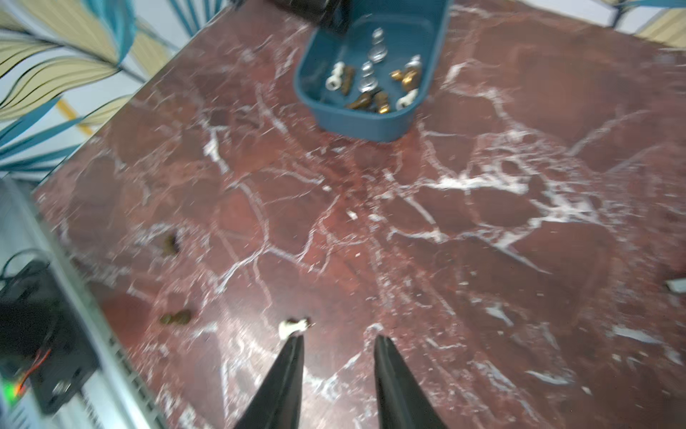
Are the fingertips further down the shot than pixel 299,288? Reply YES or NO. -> YES
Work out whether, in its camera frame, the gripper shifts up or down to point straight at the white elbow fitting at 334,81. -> up
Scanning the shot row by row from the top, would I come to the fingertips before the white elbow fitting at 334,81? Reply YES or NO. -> NO
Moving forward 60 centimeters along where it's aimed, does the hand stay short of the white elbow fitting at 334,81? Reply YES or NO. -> NO
